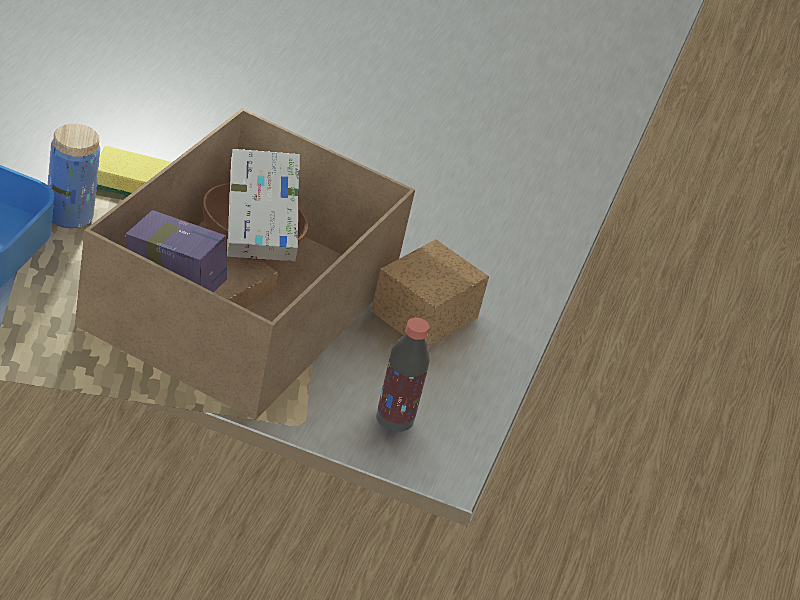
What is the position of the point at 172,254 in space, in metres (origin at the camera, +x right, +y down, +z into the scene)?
(-0.304, -0.061, 2.542)

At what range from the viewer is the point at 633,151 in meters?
3.273

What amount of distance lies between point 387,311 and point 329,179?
221mm

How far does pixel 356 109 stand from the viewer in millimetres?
3216

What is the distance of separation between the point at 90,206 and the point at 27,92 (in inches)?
14.15

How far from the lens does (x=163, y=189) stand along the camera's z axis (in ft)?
8.898

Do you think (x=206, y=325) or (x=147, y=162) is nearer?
(x=206, y=325)

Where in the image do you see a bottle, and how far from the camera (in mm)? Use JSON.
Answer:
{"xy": [405, 378], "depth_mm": 2552}

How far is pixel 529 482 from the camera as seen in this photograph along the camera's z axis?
367.0 centimetres

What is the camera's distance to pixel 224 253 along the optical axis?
8.463ft

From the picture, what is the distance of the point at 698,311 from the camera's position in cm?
419.5

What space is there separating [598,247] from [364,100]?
1207mm

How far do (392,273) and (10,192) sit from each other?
585 mm

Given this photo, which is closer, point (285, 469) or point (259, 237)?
point (259, 237)

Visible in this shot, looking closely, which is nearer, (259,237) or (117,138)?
(259,237)

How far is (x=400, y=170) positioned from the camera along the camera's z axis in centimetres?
310.0

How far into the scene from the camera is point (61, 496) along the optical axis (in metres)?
3.416

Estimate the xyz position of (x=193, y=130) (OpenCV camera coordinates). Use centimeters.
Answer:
(-33.5, -27.5, 308.0)
